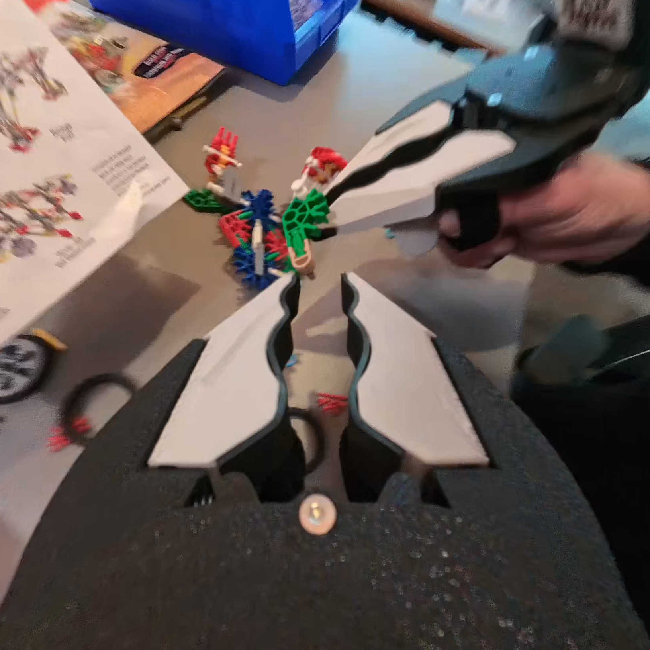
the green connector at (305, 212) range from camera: 6.0 in
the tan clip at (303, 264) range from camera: 5.4 in
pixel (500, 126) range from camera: 5.9 in
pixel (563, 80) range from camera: 5.7 in
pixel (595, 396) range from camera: 9.9 in
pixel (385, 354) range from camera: 3.5 in
